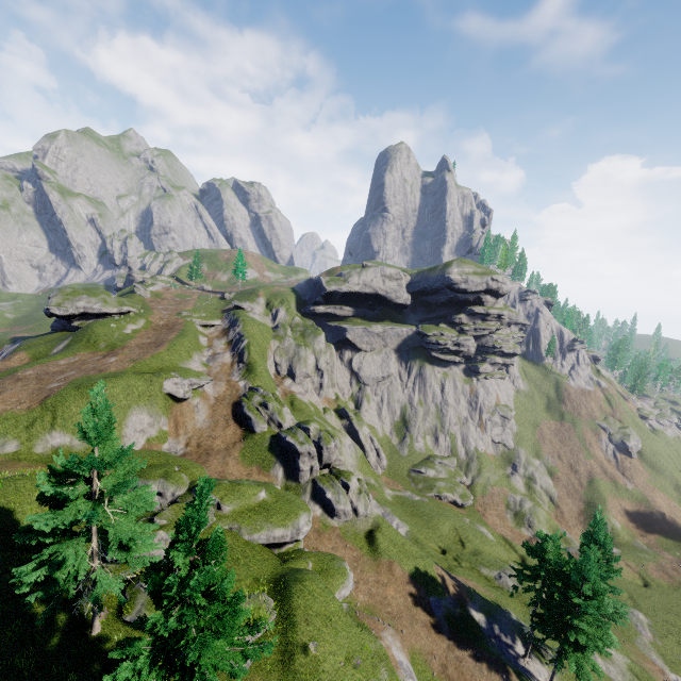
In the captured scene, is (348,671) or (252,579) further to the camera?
(252,579)

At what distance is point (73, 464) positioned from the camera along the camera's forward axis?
15.6 meters

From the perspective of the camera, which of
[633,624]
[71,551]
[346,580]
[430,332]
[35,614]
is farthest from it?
[430,332]

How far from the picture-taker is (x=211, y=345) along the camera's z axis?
2306 inches

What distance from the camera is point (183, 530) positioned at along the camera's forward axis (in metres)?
11.1

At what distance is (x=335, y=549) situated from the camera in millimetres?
33844

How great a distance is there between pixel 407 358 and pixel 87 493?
2585 inches

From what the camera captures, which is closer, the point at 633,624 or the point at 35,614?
the point at 35,614

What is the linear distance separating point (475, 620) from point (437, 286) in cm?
5844

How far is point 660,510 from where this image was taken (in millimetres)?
65062

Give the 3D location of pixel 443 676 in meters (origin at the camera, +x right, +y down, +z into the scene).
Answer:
(8.08, 26.40, 26.78)

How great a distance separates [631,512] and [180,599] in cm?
8540

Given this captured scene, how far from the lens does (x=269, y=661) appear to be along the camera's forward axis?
1730 cm

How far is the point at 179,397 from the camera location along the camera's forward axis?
4172cm

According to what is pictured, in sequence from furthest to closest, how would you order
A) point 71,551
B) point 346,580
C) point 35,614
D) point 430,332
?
point 430,332, point 346,580, point 35,614, point 71,551

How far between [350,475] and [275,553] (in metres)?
14.1

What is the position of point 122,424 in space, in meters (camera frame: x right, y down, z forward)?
(-24.24, 9.31, 37.94)

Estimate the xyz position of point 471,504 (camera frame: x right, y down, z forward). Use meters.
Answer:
(23.66, 29.60, 61.31)

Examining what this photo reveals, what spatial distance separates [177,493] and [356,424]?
38.4 metres

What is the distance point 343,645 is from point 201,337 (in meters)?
50.4

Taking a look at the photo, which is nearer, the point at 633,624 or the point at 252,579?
the point at 252,579

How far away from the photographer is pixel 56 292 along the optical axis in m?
60.6

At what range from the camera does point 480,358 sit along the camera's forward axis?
258 feet
